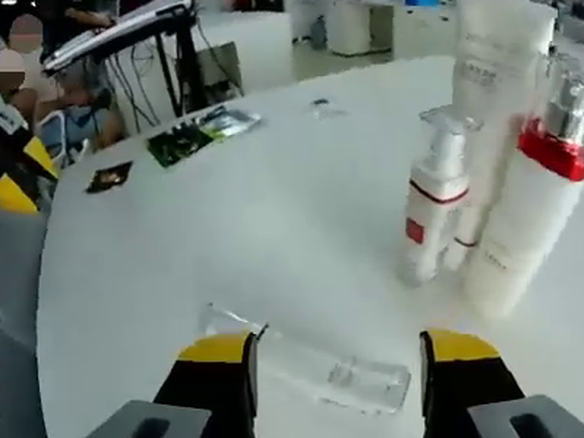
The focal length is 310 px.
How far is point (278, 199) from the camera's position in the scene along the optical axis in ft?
0.96

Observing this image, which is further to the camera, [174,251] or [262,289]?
[174,251]

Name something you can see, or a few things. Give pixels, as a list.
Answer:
- clear bottle [306,362]

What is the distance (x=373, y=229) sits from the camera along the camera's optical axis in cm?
25.1

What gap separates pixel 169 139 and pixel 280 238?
26.3 cm

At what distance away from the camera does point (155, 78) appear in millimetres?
1481

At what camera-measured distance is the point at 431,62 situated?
626 mm

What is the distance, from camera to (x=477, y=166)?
0.482 ft

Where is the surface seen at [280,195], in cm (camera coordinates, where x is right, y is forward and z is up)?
(-1.1, 29.8, 2.2)

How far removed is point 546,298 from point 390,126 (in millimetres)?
288

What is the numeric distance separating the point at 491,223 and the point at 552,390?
126mm

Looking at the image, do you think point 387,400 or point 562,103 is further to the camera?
point 387,400

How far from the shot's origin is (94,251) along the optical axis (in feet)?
0.87

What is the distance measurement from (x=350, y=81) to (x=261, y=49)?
1498 millimetres

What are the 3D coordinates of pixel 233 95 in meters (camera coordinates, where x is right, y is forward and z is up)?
(-0.421, 1.985, 0.830)

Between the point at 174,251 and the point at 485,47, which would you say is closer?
the point at 485,47

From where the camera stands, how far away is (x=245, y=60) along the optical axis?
5.745 ft

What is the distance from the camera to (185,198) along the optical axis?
12.20 inches
